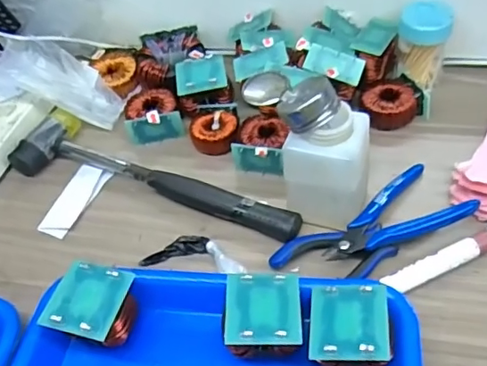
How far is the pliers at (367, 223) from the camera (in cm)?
39.5
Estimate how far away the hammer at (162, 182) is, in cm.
44.6
